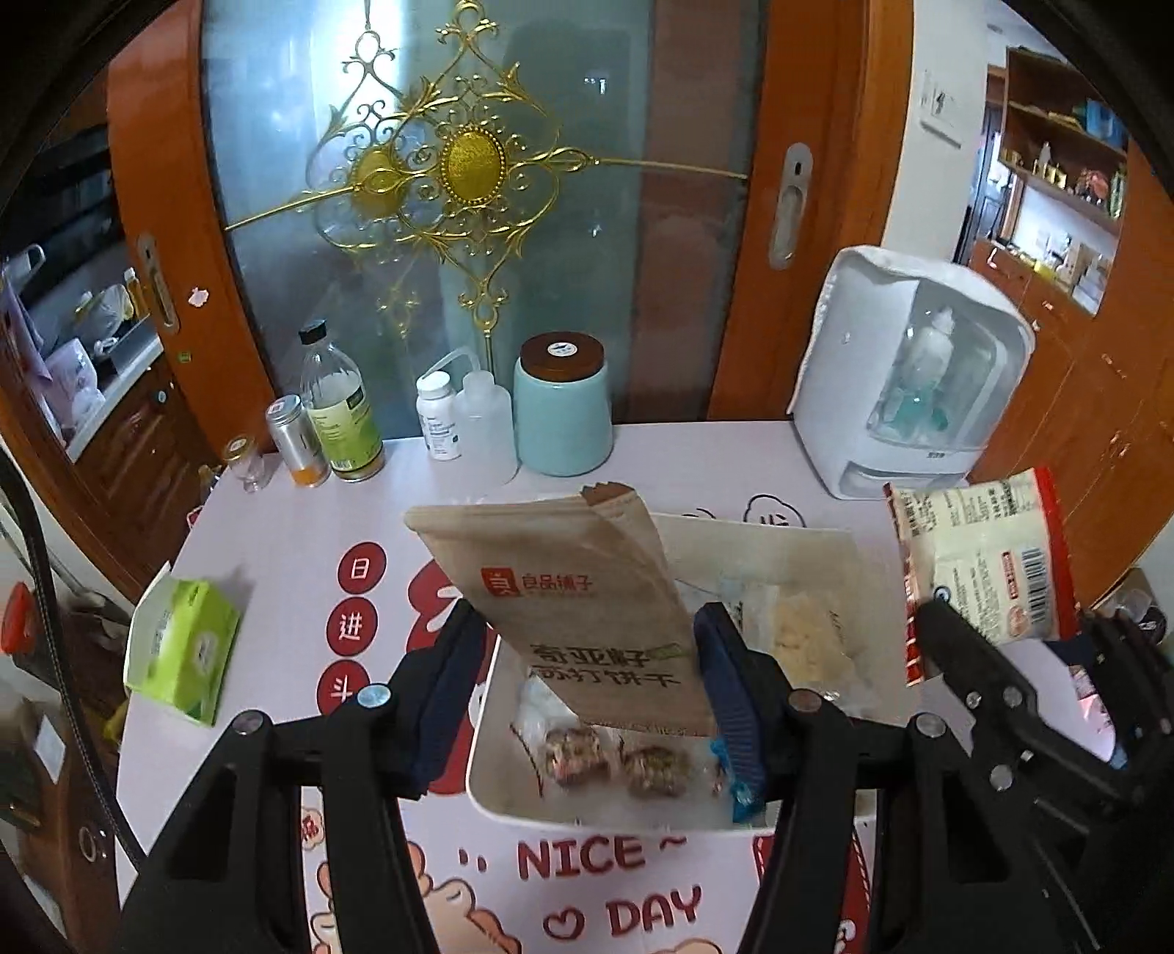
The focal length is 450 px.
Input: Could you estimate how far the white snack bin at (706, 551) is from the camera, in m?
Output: 0.375
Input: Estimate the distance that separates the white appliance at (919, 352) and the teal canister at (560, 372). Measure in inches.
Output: 14.8
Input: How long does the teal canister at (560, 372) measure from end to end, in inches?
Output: 6.1
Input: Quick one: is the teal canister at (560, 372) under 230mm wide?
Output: yes
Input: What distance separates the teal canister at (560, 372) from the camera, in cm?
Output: 41.9
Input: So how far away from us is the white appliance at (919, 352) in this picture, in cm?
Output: 35.6
